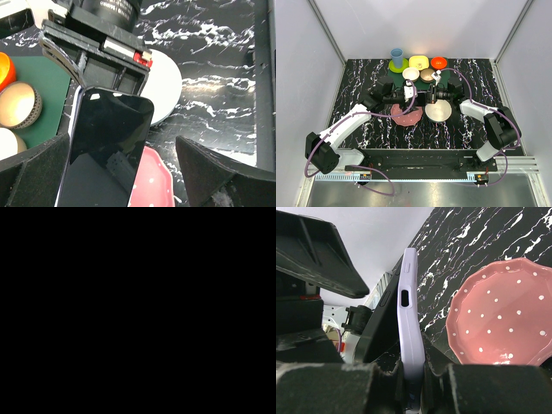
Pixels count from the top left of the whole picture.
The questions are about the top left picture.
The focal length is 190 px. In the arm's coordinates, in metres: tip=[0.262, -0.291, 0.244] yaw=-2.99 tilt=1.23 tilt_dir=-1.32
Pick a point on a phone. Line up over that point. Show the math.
Phone: at (107, 152)
Where the gripper would land: (129, 145)
Gap right in the image ≈ -0.019 m
Gap up in the image ≈ -0.007 m
Image right, in the arm's axes = (cos(yaw), sin(yaw)) = (cos(-2.99), sin(-2.99)) = (-0.989, -0.151)
Image up, in the arm's axes = (-sin(yaw), cos(yaw)) = (0.151, -0.989)
Move = gap right × image right + gap up × image up = -0.019 × (-0.989, -0.151) + (-0.007) × (0.151, -0.989) = (0.018, 0.010) m
Target = tip + move = (0.262, -0.291) + (0.018, 0.010) = (0.280, -0.281) m
Length of the move = √(0.018² + 0.010²) = 0.021 m
Lined up before moving (within 0.02 m)? 0.021 ≥ 0.02, so no
